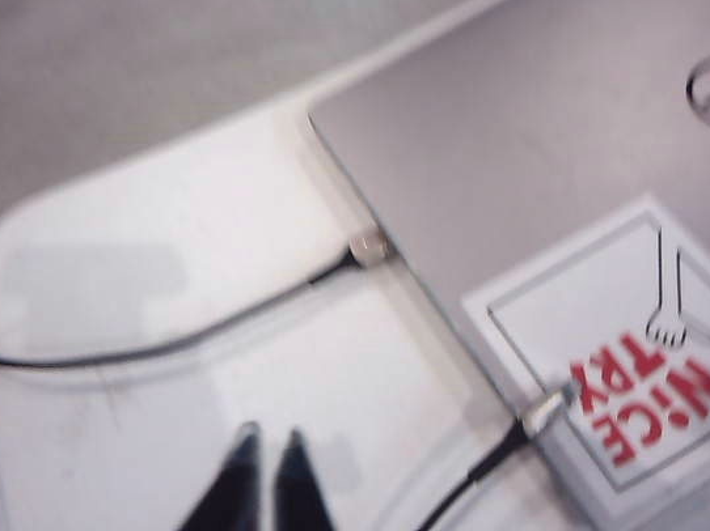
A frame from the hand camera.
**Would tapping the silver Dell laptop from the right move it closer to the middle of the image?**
yes

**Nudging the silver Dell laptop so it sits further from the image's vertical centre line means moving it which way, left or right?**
right

